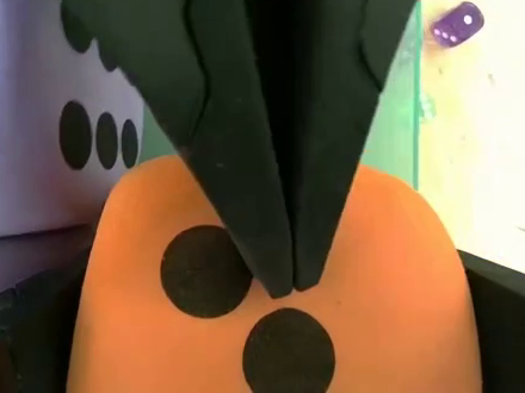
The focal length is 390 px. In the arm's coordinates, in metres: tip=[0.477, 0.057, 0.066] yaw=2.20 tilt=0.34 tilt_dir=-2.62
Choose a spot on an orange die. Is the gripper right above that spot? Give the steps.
Orange die: pixel (201, 275)
Going straight down, the gripper lands at: (264, 249)
Error right in the image ≈ -0.017 m
Error up in the image ≈ 0.001 m
Image right, in the arm's axes = (cos(yaw), sin(yaw)) = (cos(2.20), sin(2.20)) = (-0.589, 0.808)
Image up, in the arm's axes = (-sin(yaw), cos(yaw)) = (-0.808, -0.589)
Move = error right * image right + error up * image up = -0.017 * (-0.589, 0.808) + 0.001 * (-0.808, -0.589) = (0.009, -0.014) m
Goal = tip + move = (0.477, 0.057) + (0.009, -0.014) = (0.486, 0.043) m
Length of the move = sqrt(0.009^2 + (-0.014)^2) = 0.017 m
Lined up (within 0.02 m)? 0.017 < 0.02, so yes
